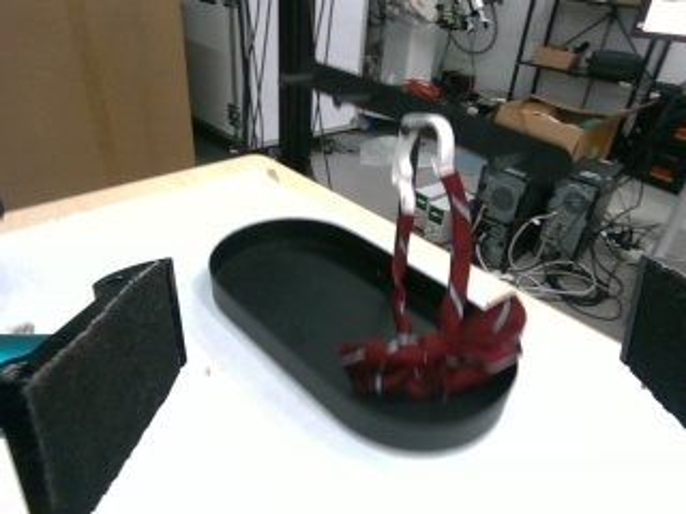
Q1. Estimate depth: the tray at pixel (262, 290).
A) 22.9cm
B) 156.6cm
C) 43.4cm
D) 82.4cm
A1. C

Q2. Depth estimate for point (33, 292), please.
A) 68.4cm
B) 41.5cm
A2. B

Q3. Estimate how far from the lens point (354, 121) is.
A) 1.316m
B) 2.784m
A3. B

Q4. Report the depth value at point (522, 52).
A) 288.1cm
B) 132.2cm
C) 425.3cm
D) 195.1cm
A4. A

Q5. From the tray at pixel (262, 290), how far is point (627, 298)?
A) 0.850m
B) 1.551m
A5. B

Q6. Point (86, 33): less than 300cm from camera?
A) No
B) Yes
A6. B

